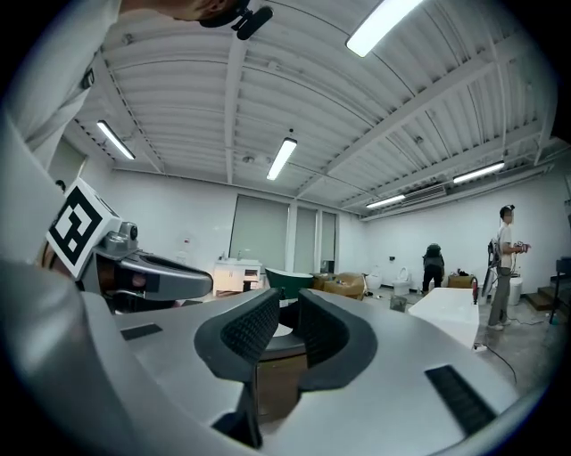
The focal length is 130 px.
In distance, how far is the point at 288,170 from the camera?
2.98 m

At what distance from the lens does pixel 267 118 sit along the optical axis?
5.372ft

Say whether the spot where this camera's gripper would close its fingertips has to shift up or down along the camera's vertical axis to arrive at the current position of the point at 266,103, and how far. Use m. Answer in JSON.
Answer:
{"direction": "up", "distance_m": 1.575}

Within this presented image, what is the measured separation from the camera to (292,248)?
152.30 inches

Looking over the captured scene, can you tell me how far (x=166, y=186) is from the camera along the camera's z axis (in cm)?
284.3

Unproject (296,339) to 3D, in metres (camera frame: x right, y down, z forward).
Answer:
(0.046, 0.531, 0.495)

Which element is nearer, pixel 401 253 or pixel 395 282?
pixel 395 282

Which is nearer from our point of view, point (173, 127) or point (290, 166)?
point (173, 127)

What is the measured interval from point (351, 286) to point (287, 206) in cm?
282.0

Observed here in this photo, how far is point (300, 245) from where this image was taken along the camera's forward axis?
4.08m

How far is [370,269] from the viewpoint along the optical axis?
14.458 ft

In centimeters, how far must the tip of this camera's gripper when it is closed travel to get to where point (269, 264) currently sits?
373.7

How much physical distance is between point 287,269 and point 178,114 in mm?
4123

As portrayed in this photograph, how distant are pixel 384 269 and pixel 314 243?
2649mm

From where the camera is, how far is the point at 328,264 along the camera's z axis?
450.3cm

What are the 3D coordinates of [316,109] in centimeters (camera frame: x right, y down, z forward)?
(38.4, -146.1, 142.3)

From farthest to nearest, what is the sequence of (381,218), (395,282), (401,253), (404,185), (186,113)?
(381,218) > (401,253) > (395,282) > (404,185) > (186,113)

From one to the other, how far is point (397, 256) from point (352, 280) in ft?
7.37

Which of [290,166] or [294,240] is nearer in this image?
[290,166]

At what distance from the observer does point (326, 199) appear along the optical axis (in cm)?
431.1

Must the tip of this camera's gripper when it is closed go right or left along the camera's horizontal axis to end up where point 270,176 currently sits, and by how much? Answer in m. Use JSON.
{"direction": "left", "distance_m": 0.308}

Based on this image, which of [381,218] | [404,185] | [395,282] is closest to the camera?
[404,185]

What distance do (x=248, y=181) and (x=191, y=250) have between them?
2.30 m

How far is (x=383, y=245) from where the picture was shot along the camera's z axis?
413.1cm

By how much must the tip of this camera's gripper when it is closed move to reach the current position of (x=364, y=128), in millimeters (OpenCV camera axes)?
(1145, -1422, 1476)

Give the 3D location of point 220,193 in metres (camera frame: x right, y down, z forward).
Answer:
(-1.773, -0.773, 3.413)

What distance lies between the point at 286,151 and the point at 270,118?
1.745 ft
